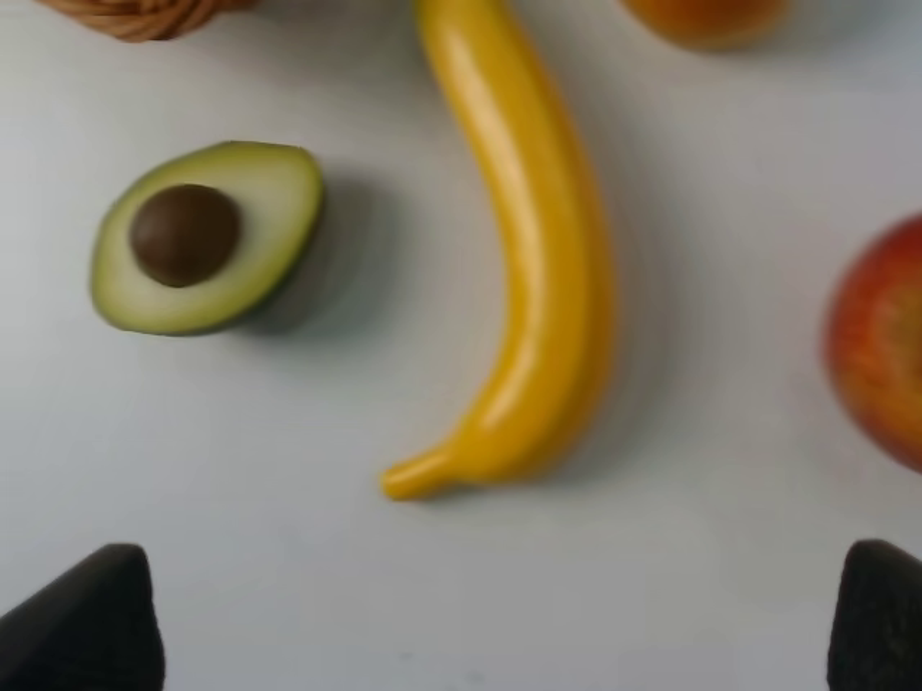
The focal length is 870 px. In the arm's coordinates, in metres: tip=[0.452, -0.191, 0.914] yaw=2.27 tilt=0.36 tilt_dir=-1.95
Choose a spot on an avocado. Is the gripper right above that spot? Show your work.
Avocado: pixel (211, 238)
Spot straight below the gripper: (561, 408)
Error right in the image ≈ -0.118 m
Error up in the image ≈ 0.056 m
Image right, in the arm's axes = (cos(yaw), sin(yaw)) = (cos(2.27), sin(2.27)) = (-0.644, 0.765)
Image up, in the arm's axes = (-sin(yaw), cos(yaw)) = (-0.765, -0.644)
Move = error right × image right + error up × image up = -0.118 × (-0.644, 0.765) + 0.056 × (-0.765, -0.644) = (0.033, -0.126) m
Goal = tip + move = (0.452, -0.191) + (0.033, -0.126) = (0.485, -0.317) m
Distance to move = √(0.033² + (-0.126)²) = 0.130 m
Lined up (within 0.02 m)? 0.130 ≥ 0.02, so no
